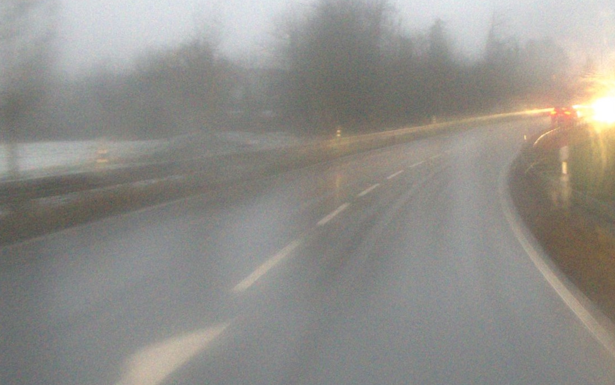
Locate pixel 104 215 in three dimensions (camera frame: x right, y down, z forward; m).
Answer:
(-3.59, 0.38, 16.80)

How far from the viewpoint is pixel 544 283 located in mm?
9696

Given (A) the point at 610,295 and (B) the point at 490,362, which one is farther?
(A) the point at 610,295

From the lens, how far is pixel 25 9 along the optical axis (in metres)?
22.3

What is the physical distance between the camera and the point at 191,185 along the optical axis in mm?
23011

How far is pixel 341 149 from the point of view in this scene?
133 feet

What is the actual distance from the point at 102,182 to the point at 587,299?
1065cm

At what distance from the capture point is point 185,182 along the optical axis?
23.2 m

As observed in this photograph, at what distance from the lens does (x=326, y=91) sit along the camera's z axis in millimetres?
51139

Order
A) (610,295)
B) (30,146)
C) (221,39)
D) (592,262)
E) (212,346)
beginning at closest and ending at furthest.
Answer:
1. (212,346)
2. (610,295)
3. (592,262)
4. (30,146)
5. (221,39)

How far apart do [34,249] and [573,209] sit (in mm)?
8170

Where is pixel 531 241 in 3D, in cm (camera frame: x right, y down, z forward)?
(326, 69, 1308)

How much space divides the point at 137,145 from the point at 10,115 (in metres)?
6.29

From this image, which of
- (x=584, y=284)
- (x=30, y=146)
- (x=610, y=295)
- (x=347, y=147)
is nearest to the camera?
(x=610, y=295)

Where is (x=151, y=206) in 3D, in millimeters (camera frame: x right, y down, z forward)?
(-2919, 240, 17647)

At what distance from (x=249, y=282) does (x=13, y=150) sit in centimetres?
1457

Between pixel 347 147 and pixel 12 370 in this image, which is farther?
pixel 347 147

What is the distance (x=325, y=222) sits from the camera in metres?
15.8

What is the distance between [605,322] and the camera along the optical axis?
7.56 metres

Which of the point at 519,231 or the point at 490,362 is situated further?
the point at 519,231

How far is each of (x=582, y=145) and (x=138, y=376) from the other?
10.2m

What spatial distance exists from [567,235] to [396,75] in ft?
168

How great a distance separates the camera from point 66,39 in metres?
22.4
